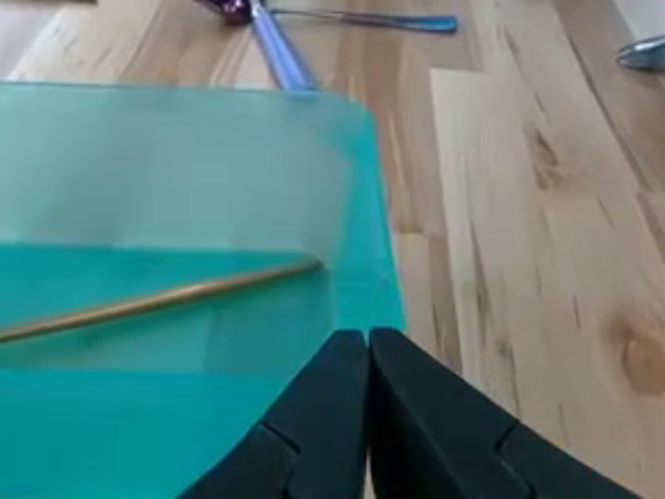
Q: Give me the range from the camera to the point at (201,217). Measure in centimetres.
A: Around 28.6cm.
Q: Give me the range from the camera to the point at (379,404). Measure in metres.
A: Around 0.088m.
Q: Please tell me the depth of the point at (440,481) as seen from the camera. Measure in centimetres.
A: Around 6.9cm.
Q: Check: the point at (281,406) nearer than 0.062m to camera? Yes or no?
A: No.
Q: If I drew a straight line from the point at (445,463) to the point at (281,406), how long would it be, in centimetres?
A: Around 1.9cm.
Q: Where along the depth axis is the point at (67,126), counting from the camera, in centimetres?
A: Around 25.9cm.
